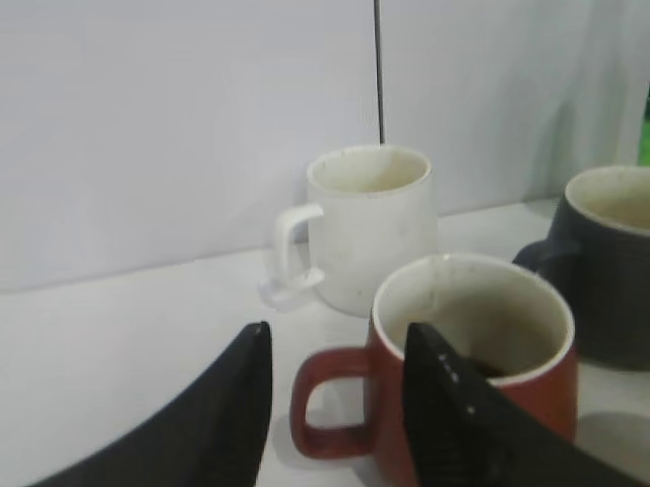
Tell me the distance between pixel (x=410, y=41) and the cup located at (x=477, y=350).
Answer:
0.229 m
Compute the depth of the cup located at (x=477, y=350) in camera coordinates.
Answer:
0.241 m
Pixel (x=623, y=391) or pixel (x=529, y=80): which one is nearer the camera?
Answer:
Pixel (x=623, y=391)
